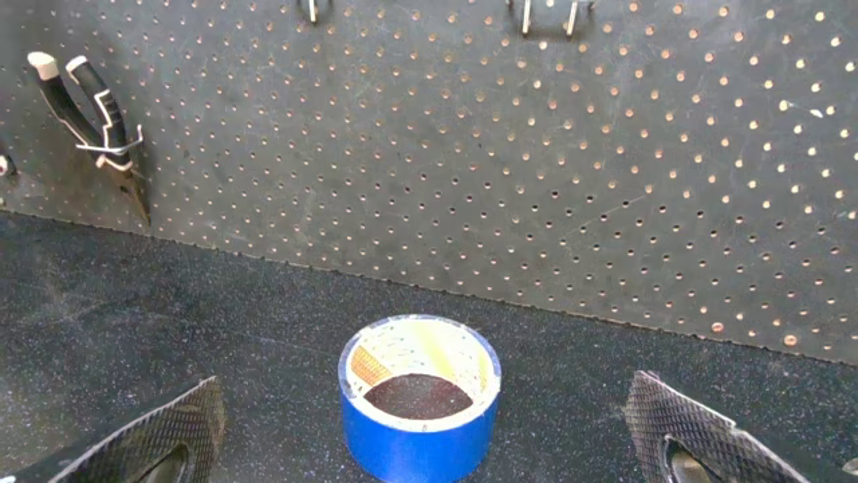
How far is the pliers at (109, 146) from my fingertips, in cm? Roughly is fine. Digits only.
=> 41
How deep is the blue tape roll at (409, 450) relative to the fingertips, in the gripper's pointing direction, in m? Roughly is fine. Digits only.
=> 0.07
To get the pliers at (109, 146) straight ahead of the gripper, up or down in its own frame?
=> down
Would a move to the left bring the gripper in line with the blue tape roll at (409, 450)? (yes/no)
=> Yes.
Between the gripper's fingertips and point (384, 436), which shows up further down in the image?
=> Point (384, 436).
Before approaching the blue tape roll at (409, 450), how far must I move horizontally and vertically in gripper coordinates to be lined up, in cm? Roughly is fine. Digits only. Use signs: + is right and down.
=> (-1, 12)
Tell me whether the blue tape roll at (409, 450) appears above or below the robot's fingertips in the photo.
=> Below.
